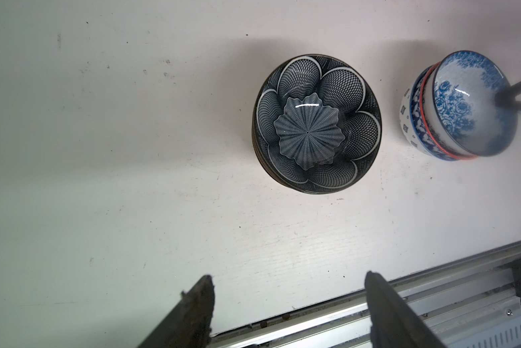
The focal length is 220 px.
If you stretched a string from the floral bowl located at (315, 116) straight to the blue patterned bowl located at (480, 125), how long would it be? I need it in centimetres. 21.8 cm
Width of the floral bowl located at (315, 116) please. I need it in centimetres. 11.4 cm
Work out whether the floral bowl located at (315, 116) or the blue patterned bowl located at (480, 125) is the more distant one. the blue patterned bowl
